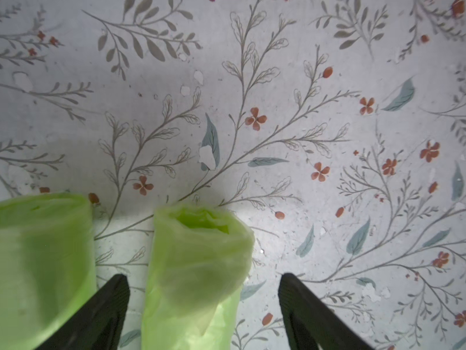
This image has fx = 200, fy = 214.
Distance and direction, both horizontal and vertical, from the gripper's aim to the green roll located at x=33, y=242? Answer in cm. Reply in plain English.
Centering the claw on the green roll located at x=33, y=242 means moving it 7.7 cm left and 2.4 cm up.
